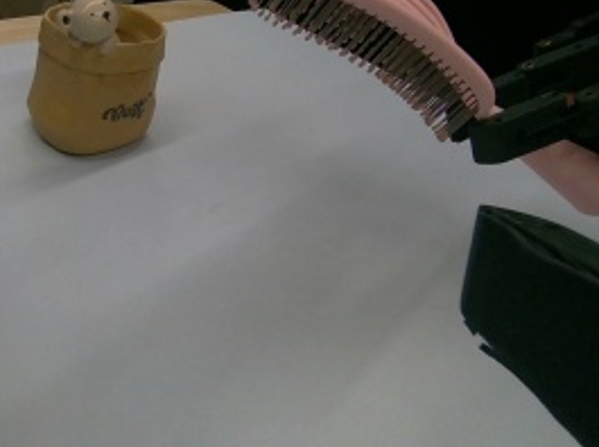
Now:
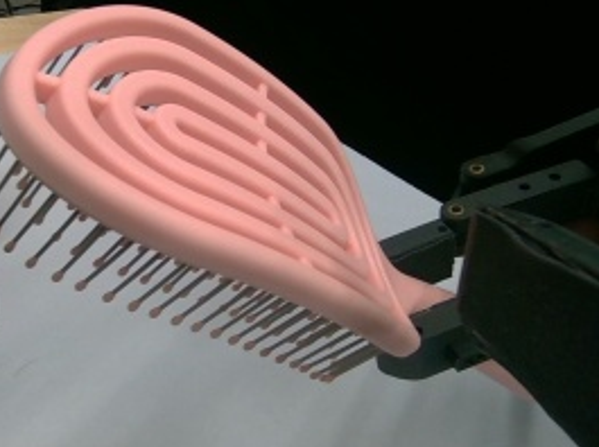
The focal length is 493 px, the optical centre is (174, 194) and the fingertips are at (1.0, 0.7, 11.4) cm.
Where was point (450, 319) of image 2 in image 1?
[524, 107]
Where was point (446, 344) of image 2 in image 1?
[518, 128]
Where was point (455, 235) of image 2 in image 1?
[526, 79]
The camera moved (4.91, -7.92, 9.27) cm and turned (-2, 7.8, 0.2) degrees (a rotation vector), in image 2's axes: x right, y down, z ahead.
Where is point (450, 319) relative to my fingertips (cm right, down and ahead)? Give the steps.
In image 1: (524, 107)
Lens distortion: small
Without the rotation = (524, 107) rotated by (2, -7.8, -0.2) degrees = (433, 96)
Disparity in y = 96 - 319 = -223 px
Pixels from centre = 96 - 194 = -98 px
Depth = (focal length · move down - pixels from centre · move ahead) / disparity = (493 · (-7.92) - (-98) · 9.27) / (-223) = (-3904.56 - (-908.46)) / (-223) = -2996.1 / (-223) = 13.4 cm
Right of the camera = (x - centre x) · depth / focal length = (450 - 174) · 13.4 / 493 = 7.5 cm
Down from the camera = (y - centre y) · depth / focal length = (319 - 194) · 13.4 / 493 = 3.4 cm
Offset = (right, down, depth) - fingertips = (7.5, 3.4, 13.4) - (1.0, 0.7, 11.4) = (6.5, 2.7, 2.0) cm
Between the fingers? no
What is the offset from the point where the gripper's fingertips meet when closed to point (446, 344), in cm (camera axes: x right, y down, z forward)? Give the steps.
In image 1: (518, 128)
Lens distortion: small
Without the rotation = (518, 128) rotated by (2, -7.8, -0.2) degrees = (428, 115)
Disparity in y = 115 - 344 = -229 px
Pixels from centre = 115 - 194 = -79 px
Depth = (focal length · move down - pixels from centre · move ahead) / disparity = (493 · (-7.92) - (-79) · 9.27) / (-229) = (-3904.56 - (-732.33)) / (-229) = -3172.23 / (-229) = 13.9 cm
Right of the camera = (x - centre x) · depth / focal length = (446 - 174) · 13.9 / 493 = 7.7 cm
Down from the camera = (y - centre y) · depth / focal length = (344 - 194) · 13.9 / 493 = 4.2 cm
Offset = (right, down, depth) - fingertips = (7.7, 4.2, 13.9) - (1.0, 0.7, 11.4) = (6.7, 3.5, 2.5) cm
Between the fingers? no
